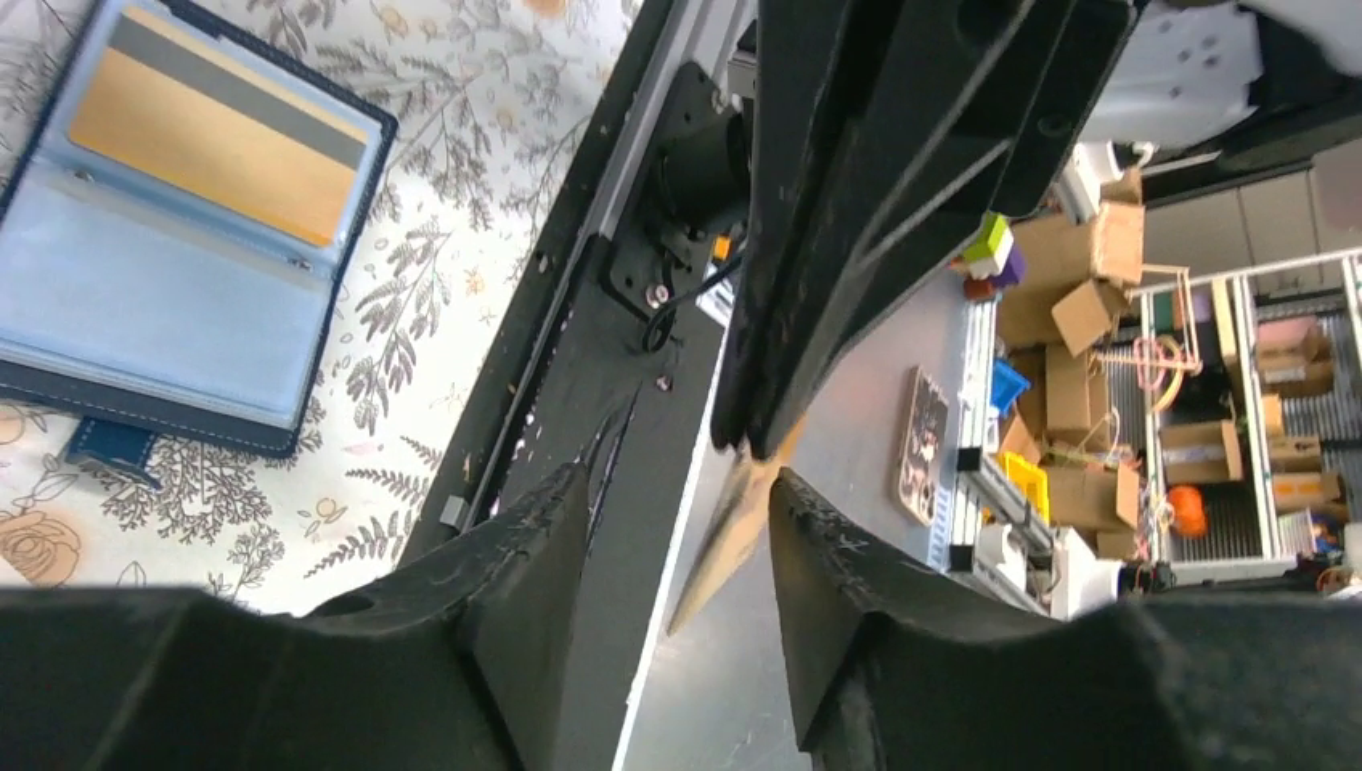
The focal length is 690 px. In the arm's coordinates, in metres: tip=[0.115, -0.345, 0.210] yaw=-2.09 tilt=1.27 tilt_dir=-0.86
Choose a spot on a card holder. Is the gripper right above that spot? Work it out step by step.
Card holder: at (177, 248)
Going straight down, the gripper lands at: (328, 519)
Offset right in the picture ≈ -0.068 m
Offset up in the picture ≈ 0.091 m
Picture right, in the arm's axes = (cos(yaw), sin(yaw)) = (cos(-2.09), sin(-2.09)) = (-0.496, -0.868)
Picture up, in the arm's axes = (-sin(yaw), cos(yaw)) = (0.868, -0.496)
Move = offset right × picture right + offset up × picture up = -0.068 × (-0.496, -0.868) + 0.091 × (0.868, -0.496) = (0.113, 0.014) m
New position = tip + move = (0.115, -0.345) + (0.113, 0.014) = (0.228, -0.331) m
Distance to move = √(0.113² + 0.014²) = 0.114 m
Lined up (within 0.02 m)? 0.114 ≥ 0.02, so no
